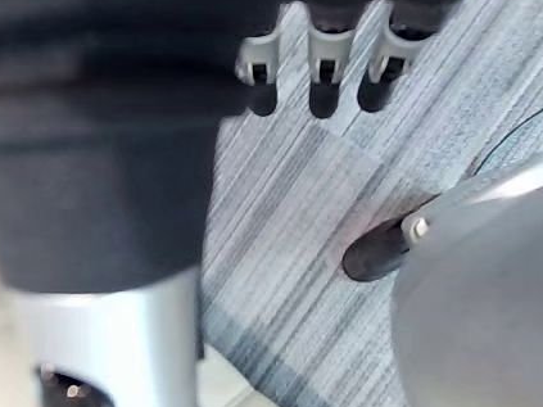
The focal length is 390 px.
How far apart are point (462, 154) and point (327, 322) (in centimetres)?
30.9

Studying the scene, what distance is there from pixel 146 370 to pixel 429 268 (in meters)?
0.14

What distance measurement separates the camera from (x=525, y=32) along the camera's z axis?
54.6 cm

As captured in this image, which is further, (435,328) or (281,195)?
(281,195)

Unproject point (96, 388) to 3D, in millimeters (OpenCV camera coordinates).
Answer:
(-25, 26, 55)

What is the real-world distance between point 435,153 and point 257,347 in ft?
1.29

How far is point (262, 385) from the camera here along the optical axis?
0.59 metres

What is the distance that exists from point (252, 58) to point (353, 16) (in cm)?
4.0

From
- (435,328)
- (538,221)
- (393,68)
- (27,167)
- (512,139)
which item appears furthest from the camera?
(512,139)

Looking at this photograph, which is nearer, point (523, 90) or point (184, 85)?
point (184, 85)

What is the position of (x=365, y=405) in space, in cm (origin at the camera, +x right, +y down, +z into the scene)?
(13.2, 28.5, 54.9)

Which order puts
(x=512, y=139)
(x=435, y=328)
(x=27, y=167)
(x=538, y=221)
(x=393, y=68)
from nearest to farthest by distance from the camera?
(x=27, y=167) < (x=538, y=221) < (x=435, y=328) < (x=393, y=68) < (x=512, y=139)

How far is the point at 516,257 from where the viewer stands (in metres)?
0.09

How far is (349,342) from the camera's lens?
56.3 cm

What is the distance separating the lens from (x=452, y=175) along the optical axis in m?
0.55

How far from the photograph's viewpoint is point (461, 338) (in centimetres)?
9.8

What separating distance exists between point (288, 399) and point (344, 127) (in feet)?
1.38

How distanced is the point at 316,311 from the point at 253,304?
0.326 ft

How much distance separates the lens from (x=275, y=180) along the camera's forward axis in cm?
61.9

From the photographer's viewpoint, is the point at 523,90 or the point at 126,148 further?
the point at 523,90

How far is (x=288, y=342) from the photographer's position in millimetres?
587

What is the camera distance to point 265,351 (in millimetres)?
595

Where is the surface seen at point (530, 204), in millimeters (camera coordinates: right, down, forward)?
(93, 0, 141)
